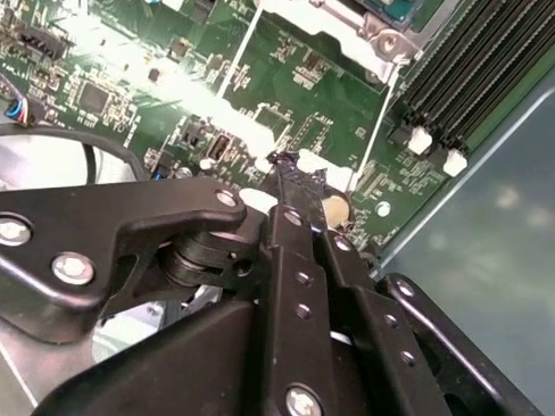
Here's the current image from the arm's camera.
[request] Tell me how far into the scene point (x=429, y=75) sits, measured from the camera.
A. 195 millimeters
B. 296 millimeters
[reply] A
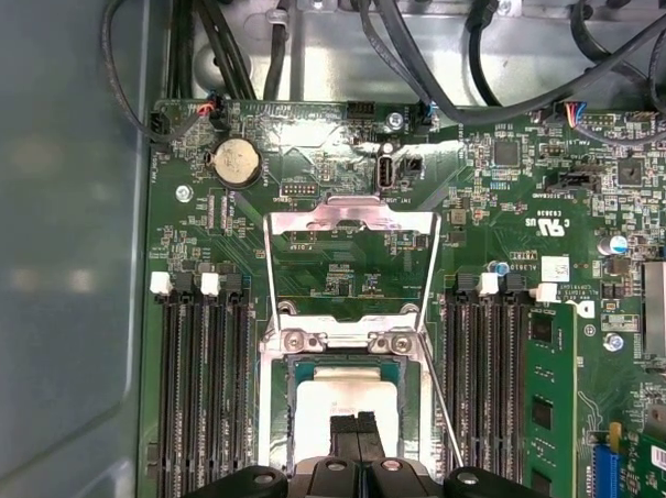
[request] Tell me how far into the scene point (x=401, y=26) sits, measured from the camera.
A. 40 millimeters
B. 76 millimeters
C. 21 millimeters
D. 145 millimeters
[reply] D
